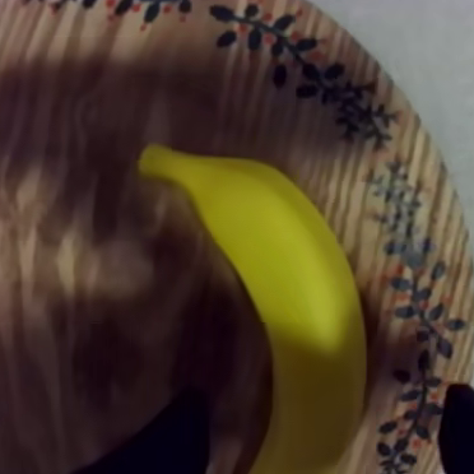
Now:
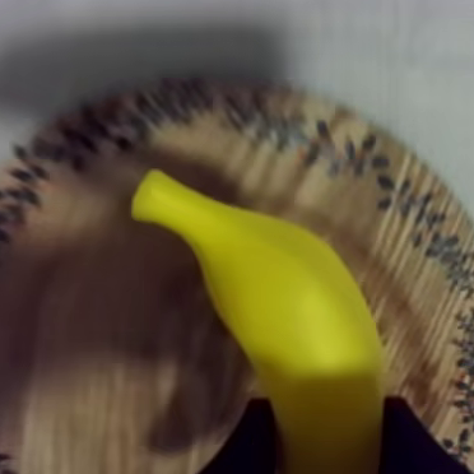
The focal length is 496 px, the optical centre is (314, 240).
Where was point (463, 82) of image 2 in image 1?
out of view
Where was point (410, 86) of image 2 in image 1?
out of view
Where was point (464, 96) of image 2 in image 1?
out of view
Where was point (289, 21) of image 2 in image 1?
out of view
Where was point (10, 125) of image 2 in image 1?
out of view
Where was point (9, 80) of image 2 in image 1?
out of view
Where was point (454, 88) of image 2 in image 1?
out of view
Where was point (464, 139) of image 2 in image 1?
out of view
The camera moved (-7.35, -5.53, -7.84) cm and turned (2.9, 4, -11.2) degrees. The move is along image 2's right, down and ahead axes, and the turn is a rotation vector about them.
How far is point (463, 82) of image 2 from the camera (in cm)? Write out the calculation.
Match in image 1: out of view, so can't triangulate
Estimated depth ≈ 26.1 cm
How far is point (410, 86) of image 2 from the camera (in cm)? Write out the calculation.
Match in image 1: out of view, so can't triangulate
Estimated depth ≈ 25.6 cm
